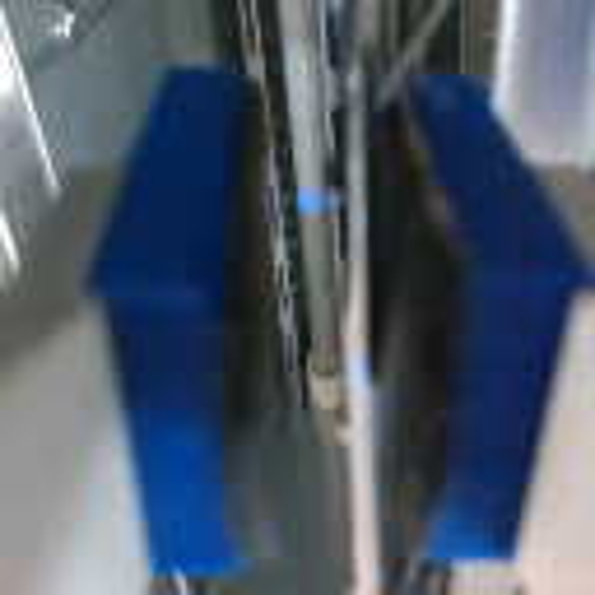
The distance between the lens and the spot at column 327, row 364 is 8 in.
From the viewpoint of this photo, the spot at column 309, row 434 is 8 in away.
